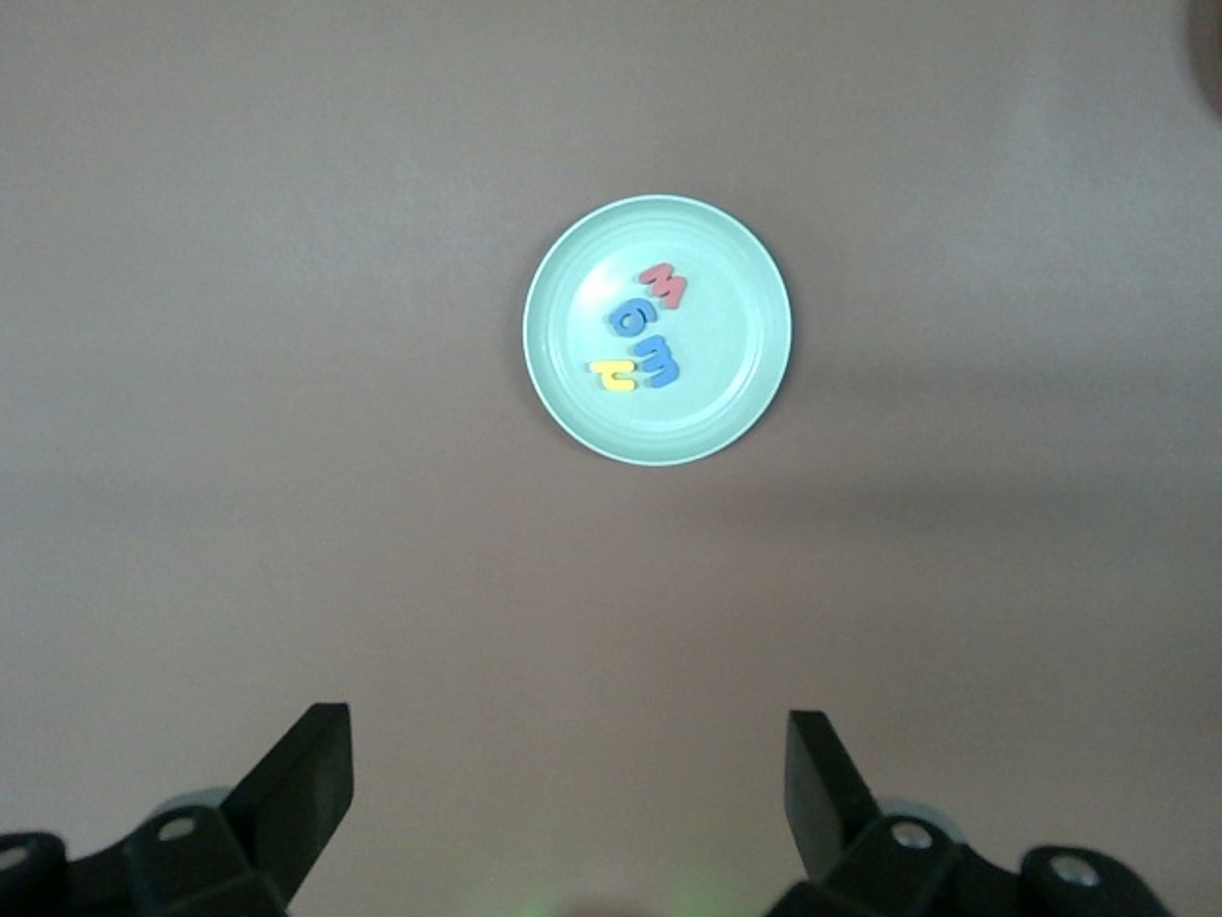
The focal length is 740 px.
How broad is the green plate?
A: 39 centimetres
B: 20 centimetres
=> B
